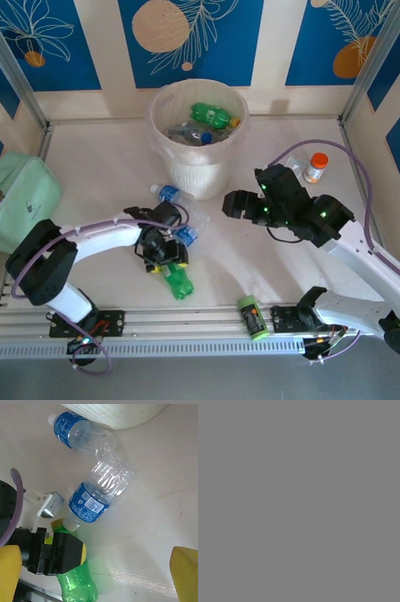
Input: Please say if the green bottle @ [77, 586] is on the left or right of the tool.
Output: left
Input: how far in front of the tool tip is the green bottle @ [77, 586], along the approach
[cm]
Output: 14.5 cm
